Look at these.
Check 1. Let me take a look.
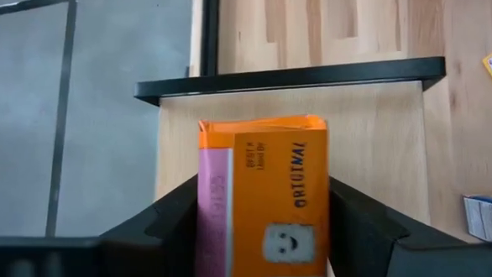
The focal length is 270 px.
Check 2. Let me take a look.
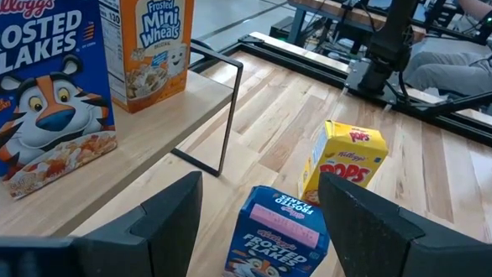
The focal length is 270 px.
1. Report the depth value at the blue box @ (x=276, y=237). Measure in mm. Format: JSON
{"value_mm": 216}
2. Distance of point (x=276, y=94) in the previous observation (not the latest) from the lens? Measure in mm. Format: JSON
{"value_mm": 202}
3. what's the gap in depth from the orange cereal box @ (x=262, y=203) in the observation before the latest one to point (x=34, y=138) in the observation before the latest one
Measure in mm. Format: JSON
{"value_mm": 1563}
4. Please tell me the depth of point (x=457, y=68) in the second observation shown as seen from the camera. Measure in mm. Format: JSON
{"value_mm": 1800}
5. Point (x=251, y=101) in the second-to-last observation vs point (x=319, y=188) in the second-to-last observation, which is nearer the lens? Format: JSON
{"value": "point (x=319, y=188) in the second-to-last observation"}
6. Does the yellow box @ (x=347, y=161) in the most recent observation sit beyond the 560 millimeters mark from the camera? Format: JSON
{"value": false}
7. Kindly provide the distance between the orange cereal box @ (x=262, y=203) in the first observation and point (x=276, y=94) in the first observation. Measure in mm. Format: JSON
{"value_mm": 136}
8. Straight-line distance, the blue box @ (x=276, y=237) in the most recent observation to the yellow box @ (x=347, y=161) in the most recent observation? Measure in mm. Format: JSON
{"value_mm": 163}
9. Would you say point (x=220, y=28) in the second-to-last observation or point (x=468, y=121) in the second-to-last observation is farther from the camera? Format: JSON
{"value": "point (x=220, y=28) in the second-to-last observation"}
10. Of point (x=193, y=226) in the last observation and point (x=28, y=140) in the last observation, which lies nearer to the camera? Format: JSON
{"value": "point (x=193, y=226) in the last observation"}
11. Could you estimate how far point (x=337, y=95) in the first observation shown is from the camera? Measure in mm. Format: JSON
{"value_mm": 191}
